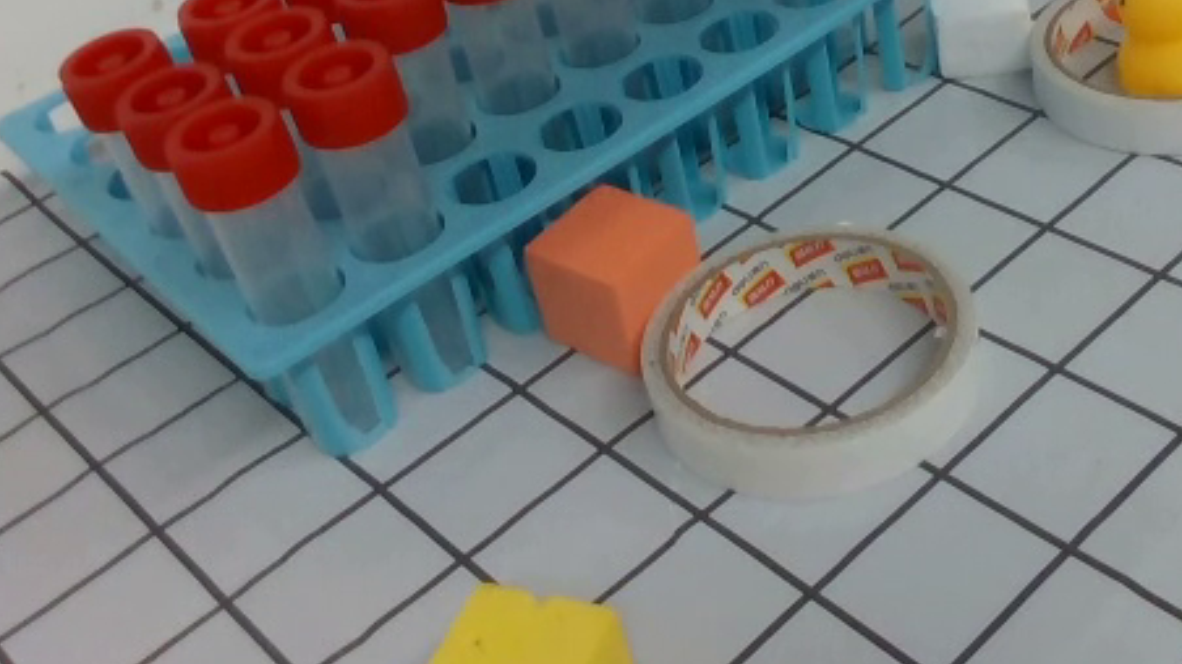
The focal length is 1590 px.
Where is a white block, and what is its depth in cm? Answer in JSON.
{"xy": [981, 11], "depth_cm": 54.3}
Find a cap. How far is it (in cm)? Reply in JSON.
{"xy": [111, 64], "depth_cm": 43.7}
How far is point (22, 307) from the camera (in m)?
0.532
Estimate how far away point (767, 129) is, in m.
0.523
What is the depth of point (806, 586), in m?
0.381
